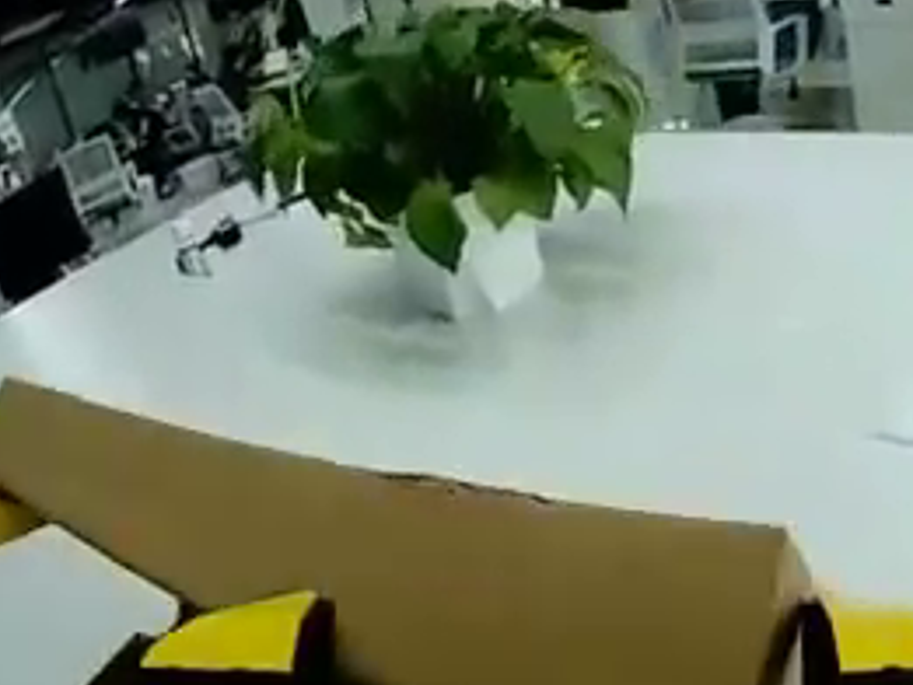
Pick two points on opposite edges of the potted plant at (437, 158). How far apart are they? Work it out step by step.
True size ≈ 26.6 cm
Edges: (369, 248), (547, 14)
Size in the image = √((547 - 369)² + (248 - 14)²) = 294 px
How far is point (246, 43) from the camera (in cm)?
572.5
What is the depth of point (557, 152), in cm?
59.6
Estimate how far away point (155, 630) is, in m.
0.394
